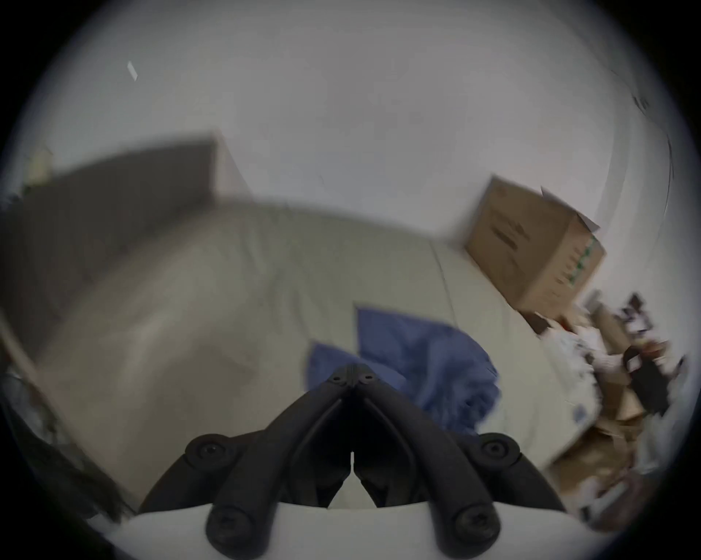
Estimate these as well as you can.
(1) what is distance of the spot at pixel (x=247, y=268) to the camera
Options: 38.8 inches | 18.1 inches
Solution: 18.1 inches
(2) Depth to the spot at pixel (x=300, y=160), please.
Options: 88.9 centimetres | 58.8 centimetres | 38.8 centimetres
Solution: 88.9 centimetres
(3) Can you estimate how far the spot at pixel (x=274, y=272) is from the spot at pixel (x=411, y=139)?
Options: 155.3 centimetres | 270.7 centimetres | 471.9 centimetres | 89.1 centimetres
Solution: 89.1 centimetres
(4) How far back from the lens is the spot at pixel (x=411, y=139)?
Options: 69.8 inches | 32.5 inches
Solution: 32.5 inches
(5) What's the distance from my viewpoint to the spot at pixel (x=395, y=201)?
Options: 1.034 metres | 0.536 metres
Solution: 1.034 metres
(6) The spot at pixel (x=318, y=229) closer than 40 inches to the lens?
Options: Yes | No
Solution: Yes
